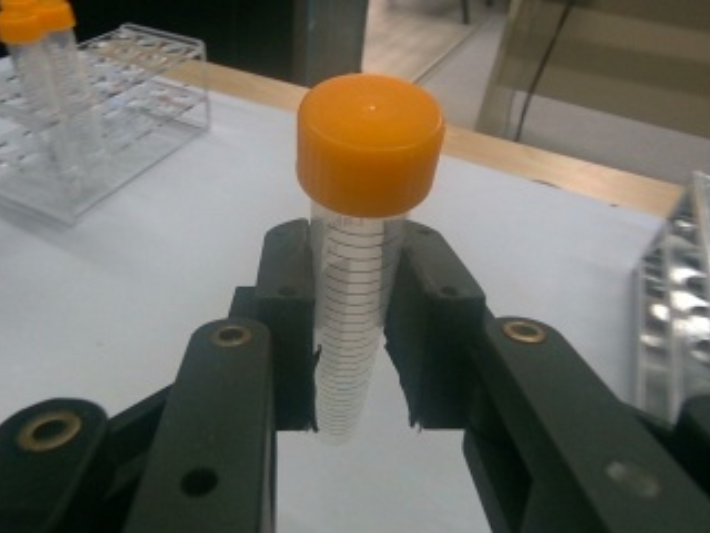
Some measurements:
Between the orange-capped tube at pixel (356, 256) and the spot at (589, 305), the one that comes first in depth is the orange-capped tube at pixel (356, 256).
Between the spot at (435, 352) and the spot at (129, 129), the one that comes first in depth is the spot at (435, 352).
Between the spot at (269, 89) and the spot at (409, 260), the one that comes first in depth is the spot at (409, 260).
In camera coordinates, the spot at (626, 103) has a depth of 134.3 centimeters.
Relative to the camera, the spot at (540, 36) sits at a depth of 133.7 centimeters.
